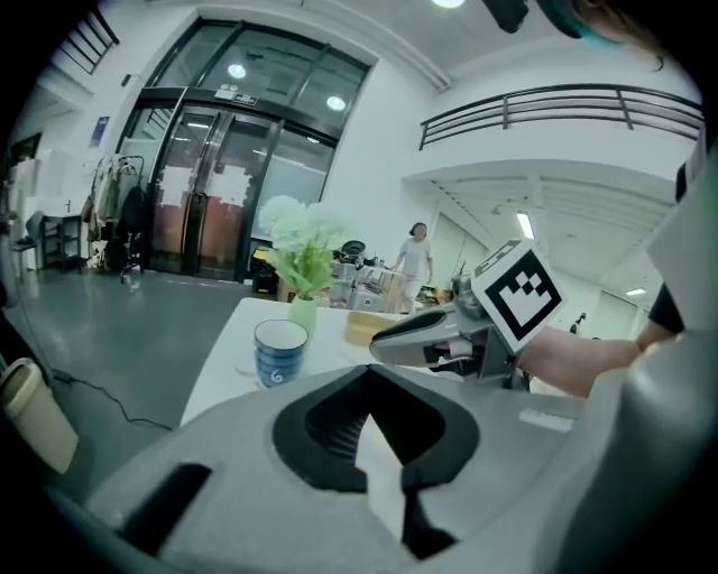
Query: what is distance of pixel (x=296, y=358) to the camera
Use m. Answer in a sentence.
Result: From where the picture was taken, pixel (x=296, y=358) is about 0.21 meters away.
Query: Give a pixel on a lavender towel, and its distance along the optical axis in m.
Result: I don't see a lavender towel.
